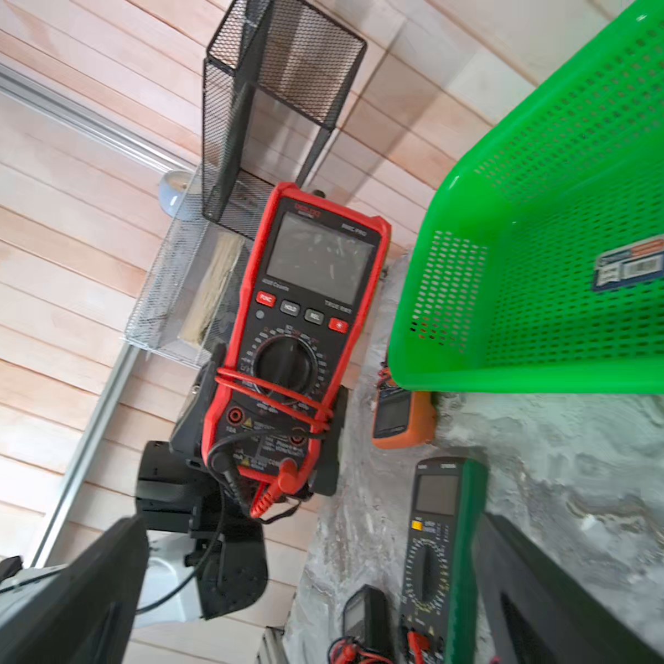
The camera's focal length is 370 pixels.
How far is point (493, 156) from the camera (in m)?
0.397
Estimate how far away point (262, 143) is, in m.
0.646
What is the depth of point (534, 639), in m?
0.077
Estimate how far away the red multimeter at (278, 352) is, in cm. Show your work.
Real span ≈ 6.9 cm
Edge pixels: (231, 337), (343, 373)
Span in pixels = sqrt((343 - 231)^2 + (373 - 337)^2) = 118 px
Depth = focal length * real span / span in pixels = 370 * 6.9 / 118 = 21.6 cm
